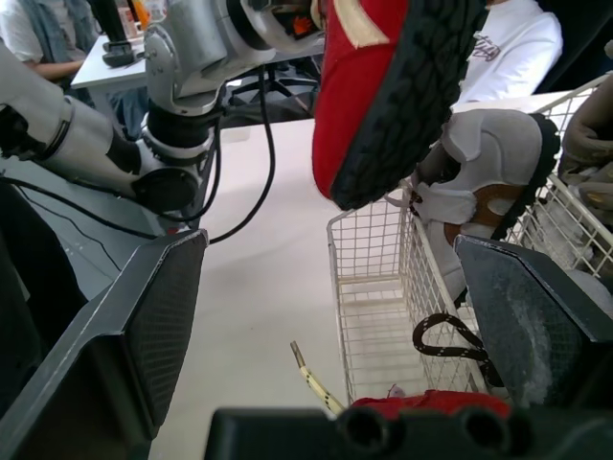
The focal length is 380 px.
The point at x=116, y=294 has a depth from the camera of 2.5 inches.
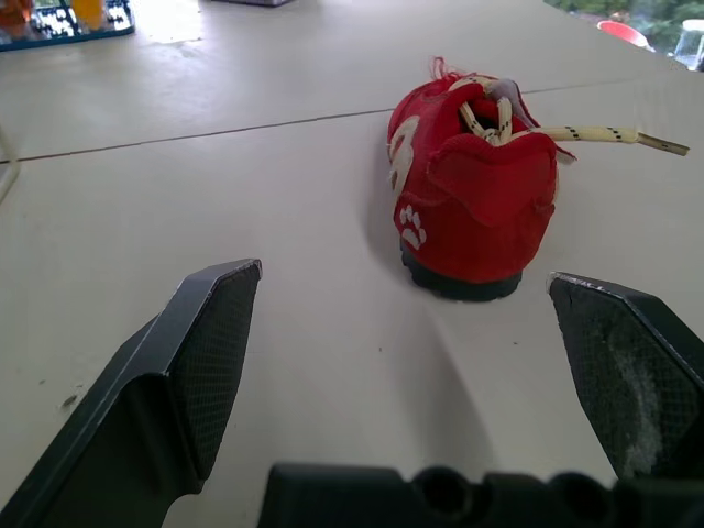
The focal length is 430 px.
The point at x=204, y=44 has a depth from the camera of 14.9 inches.
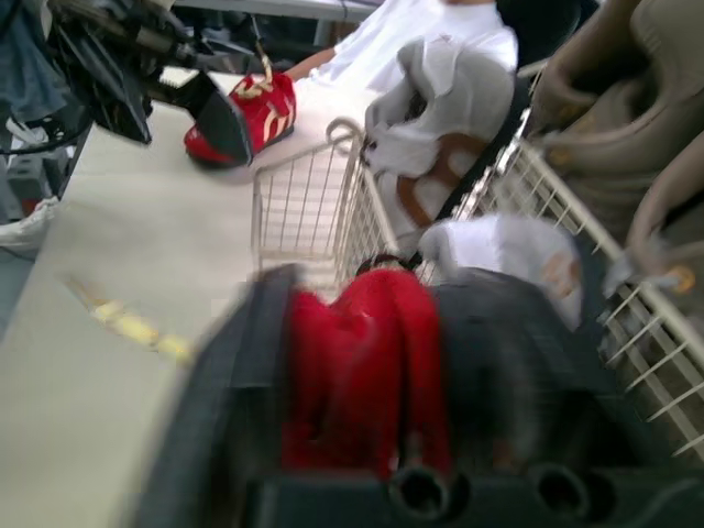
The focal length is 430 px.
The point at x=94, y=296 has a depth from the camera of 12.3 inches.
